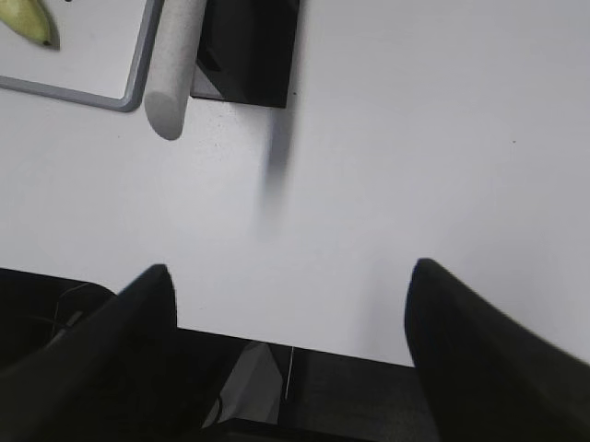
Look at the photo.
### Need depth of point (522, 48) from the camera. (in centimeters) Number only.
35.4

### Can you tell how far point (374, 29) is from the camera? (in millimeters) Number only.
363

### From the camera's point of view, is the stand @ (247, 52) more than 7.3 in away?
yes

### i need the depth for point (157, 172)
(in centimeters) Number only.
36.9

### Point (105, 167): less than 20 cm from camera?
no

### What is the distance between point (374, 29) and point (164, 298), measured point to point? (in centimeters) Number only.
31.5

